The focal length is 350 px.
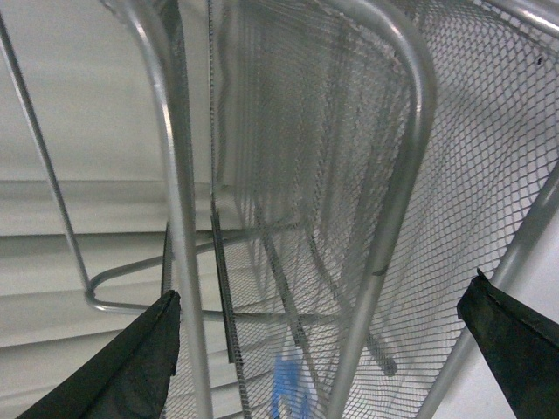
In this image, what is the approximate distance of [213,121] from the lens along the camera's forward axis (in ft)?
1.356

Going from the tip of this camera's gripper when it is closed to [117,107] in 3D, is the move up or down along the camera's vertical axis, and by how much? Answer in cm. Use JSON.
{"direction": "up", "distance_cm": 13.9}

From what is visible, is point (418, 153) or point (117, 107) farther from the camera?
point (117, 107)

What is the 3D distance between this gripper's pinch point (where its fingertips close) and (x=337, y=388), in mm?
63

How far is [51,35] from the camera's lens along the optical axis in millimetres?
326

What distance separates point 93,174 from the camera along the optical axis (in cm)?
40.6

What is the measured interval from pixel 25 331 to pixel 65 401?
0.547 m

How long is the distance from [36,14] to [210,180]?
0.770ft

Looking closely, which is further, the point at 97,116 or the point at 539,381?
the point at 97,116

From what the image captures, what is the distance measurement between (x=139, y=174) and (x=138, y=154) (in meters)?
0.025

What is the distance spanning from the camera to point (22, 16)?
313 mm

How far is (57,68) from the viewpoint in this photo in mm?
341

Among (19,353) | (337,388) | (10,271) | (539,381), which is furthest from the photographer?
(19,353)

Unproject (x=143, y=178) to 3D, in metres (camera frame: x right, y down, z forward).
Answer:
(-0.168, -0.043, 0.427)

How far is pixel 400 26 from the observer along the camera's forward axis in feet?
0.246

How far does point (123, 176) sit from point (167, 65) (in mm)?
380

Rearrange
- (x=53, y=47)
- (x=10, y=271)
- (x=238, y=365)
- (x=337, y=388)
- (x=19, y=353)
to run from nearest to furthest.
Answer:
1. (x=337, y=388)
2. (x=238, y=365)
3. (x=53, y=47)
4. (x=10, y=271)
5. (x=19, y=353)

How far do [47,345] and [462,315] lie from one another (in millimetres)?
591

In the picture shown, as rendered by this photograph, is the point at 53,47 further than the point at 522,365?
Yes

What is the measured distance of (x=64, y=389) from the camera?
0.065 metres

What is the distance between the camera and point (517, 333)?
0.080m

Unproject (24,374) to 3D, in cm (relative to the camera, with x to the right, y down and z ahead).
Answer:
(-38.3, 24.2, 51.8)

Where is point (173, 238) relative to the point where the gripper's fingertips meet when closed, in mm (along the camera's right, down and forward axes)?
(-38, -15, -2)

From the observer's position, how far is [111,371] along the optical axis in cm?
6.8

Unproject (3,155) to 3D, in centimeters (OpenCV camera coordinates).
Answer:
(-29.3, -6.1, 36.5)

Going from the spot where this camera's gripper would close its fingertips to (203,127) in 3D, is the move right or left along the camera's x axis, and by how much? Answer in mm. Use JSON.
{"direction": "left", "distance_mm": 98}
